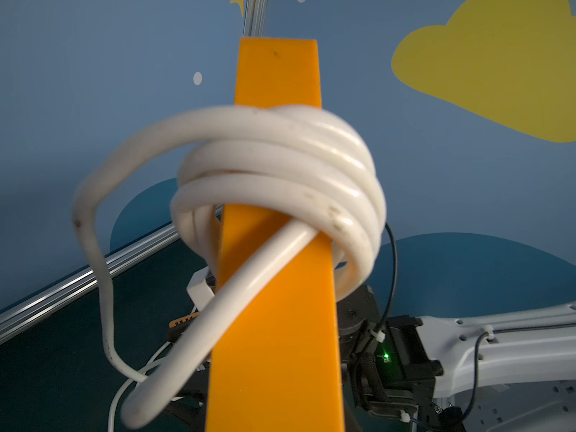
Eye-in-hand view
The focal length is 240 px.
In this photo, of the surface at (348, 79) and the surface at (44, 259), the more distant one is the surface at (348, 79).
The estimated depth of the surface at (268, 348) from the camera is 5.9 cm.
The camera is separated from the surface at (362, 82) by 55.3 cm.
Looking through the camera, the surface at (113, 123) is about 41.4 cm away.
